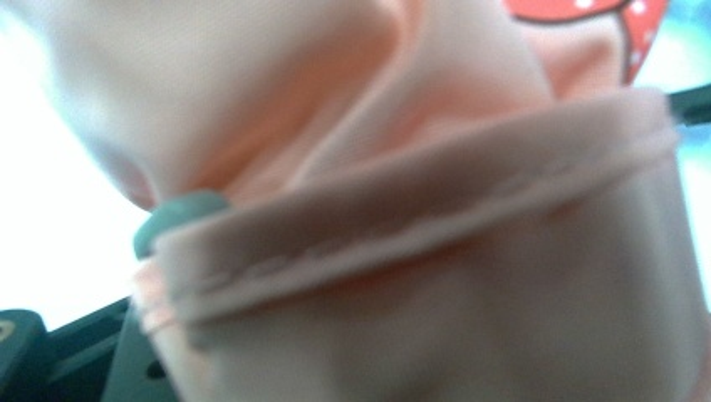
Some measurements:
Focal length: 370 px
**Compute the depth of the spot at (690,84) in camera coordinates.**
8.5 in.

